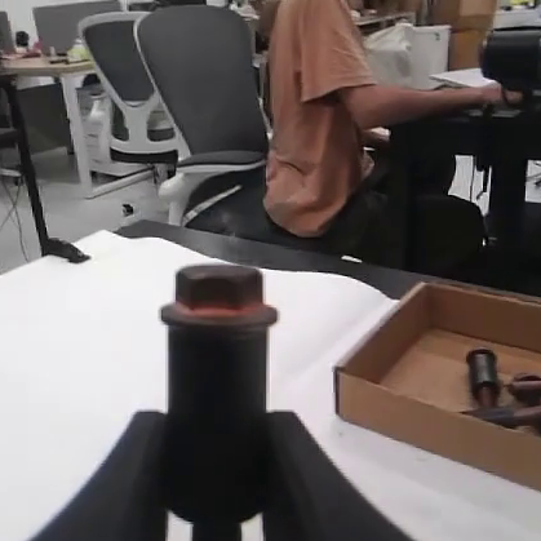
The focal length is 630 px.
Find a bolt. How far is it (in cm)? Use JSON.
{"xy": [217, 296], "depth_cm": 11.0}
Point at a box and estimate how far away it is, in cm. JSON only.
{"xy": [447, 434], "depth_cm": 38.0}
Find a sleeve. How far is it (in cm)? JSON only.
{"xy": [214, 413], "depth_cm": 10.6}
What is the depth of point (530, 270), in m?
1.743
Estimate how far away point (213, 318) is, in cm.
10.8
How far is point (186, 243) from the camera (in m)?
0.779
